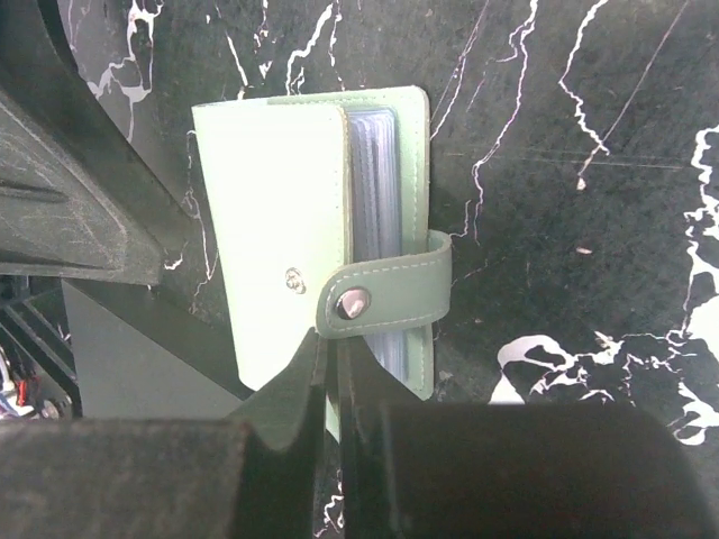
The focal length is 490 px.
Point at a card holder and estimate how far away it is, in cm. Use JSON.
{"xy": [272, 139], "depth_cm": 13.4}
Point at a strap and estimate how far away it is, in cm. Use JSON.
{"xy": [404, 283], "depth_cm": 13.0}
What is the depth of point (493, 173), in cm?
13.4
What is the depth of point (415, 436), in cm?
3.4
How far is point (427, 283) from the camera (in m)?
0.13
